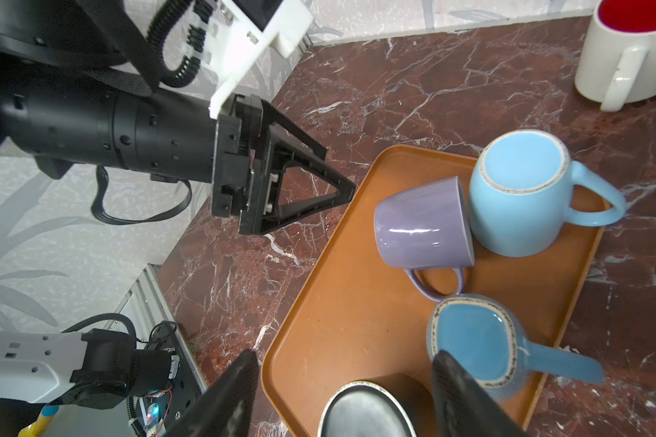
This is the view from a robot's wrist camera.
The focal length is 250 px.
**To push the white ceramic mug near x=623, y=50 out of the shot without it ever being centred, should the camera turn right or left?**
left

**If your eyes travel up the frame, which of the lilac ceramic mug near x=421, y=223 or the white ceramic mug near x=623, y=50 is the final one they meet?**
the white ceramic mug

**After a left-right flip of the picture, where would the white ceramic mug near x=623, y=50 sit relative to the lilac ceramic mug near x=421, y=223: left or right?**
left

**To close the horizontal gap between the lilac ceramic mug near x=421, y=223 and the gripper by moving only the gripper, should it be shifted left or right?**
right

